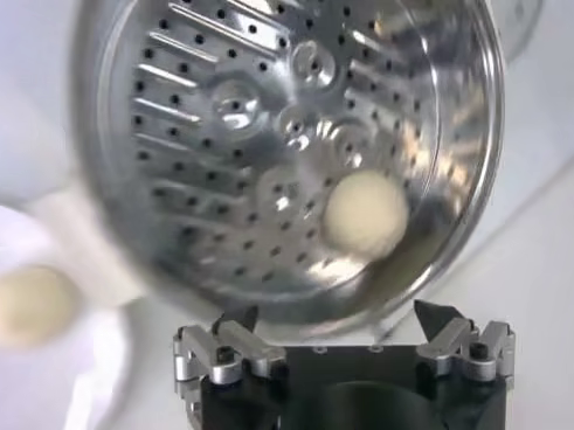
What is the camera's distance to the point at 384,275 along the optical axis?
0.308m

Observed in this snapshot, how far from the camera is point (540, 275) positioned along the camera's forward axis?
48.6 cm

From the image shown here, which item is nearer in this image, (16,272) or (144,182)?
(144,182)

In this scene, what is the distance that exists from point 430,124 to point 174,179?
23.0 cm

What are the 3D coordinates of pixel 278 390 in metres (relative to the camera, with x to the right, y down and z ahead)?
(-0.003, 0.064, 0.140)

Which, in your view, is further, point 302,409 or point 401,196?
point 401,196

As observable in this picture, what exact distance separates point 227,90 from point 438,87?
0.626 feet

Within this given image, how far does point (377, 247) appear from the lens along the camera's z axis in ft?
1.013

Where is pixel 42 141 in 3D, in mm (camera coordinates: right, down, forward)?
(-237, -71, 396)

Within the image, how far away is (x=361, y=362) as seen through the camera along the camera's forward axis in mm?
150

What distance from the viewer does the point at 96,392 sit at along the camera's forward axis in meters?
0.426

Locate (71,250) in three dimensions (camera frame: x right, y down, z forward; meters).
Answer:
(-0.126, 0.021, 0.238)

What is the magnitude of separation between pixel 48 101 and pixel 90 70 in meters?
0.197

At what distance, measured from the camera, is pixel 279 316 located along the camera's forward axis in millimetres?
286

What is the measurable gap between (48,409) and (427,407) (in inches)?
17.64

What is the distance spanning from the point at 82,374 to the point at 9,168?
0.223 meters

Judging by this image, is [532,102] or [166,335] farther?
[532,102]

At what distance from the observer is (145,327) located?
1.472 ft

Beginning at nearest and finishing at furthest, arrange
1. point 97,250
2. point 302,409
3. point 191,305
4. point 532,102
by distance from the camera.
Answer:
point 302,409 < point 97,250 < point 191,305 < point 532,102

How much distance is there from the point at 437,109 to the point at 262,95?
16.4 centimetres

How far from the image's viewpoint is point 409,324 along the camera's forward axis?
0.554m

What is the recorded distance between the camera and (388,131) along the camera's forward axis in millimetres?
339

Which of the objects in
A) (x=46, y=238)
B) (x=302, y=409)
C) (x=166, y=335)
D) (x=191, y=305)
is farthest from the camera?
(x=166, y=335)
